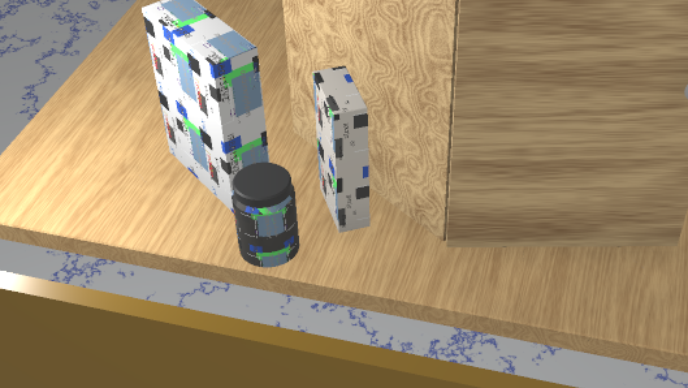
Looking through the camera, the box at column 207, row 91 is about 110.0 cm away.
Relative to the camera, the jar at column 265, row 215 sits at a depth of 106.3 cm.
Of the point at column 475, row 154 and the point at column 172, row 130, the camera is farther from the point at column 172, row 130.
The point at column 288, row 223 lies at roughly 108.7 cm from the camera.
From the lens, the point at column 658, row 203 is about 108.2 cm away.
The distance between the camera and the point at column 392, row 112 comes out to 111.1 cm.
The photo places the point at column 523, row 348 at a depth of 187.3 cm.
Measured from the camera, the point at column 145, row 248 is 115.5 cm away.
